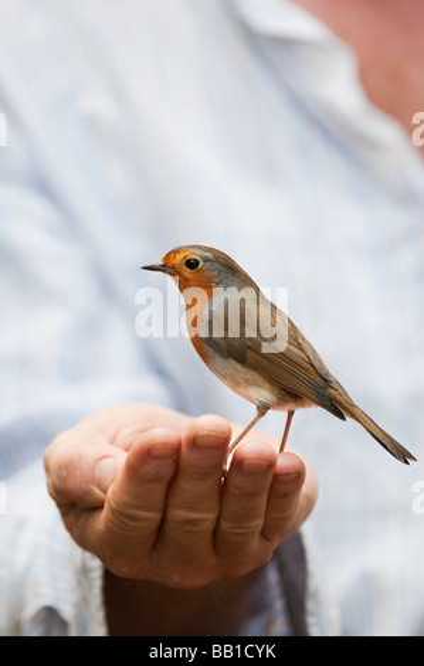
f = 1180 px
Question: real length of the robin at pixel [255, 347] in m? A rough figure will do. Digits only.
Answer: 0.13

